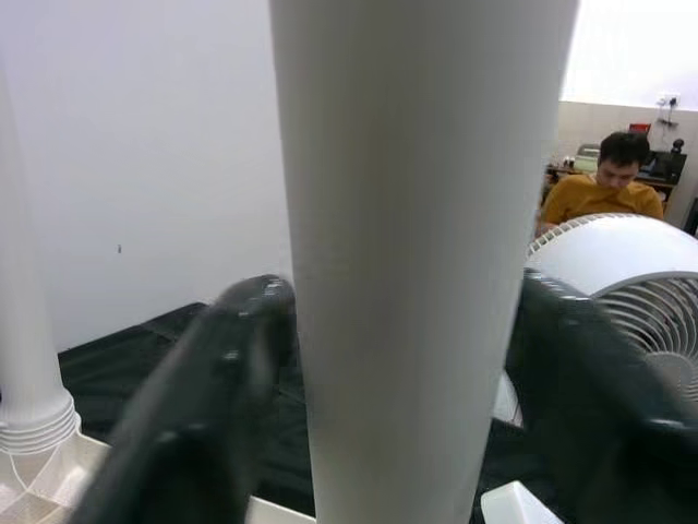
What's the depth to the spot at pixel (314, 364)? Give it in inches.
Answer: 3
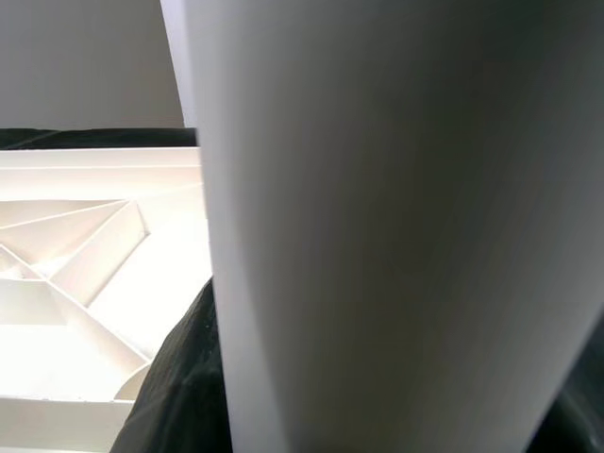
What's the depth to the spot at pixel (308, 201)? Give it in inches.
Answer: 2
